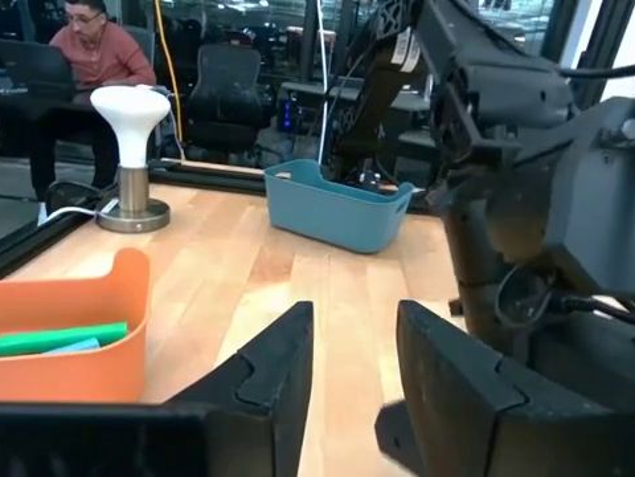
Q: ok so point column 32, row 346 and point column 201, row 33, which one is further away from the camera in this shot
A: point column 201, row 33
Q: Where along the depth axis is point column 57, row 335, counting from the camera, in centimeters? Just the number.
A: 34.1
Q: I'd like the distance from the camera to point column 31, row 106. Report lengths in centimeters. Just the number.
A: 199.7
